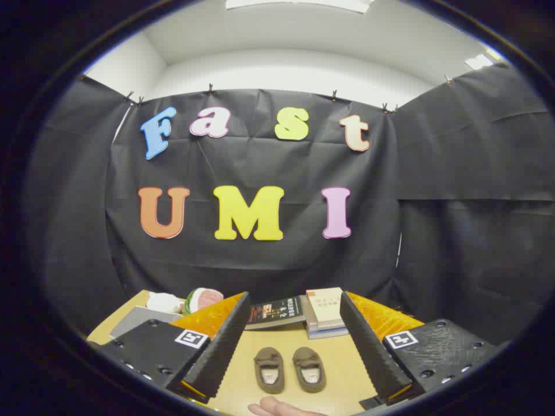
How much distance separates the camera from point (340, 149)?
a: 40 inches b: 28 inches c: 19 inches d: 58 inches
a
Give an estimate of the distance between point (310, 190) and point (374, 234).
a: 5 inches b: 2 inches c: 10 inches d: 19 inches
d
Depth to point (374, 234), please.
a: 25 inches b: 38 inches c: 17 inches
b
